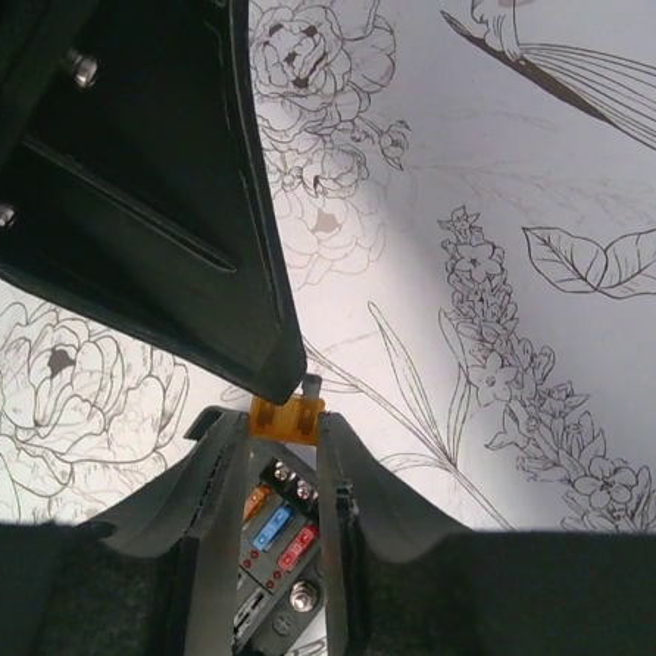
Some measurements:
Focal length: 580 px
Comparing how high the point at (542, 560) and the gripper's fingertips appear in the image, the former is lower.
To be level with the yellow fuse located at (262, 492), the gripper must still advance 2.6 centimeters.
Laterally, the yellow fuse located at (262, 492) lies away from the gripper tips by 0.5 centimeters left.
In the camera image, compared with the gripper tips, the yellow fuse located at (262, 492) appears lower.
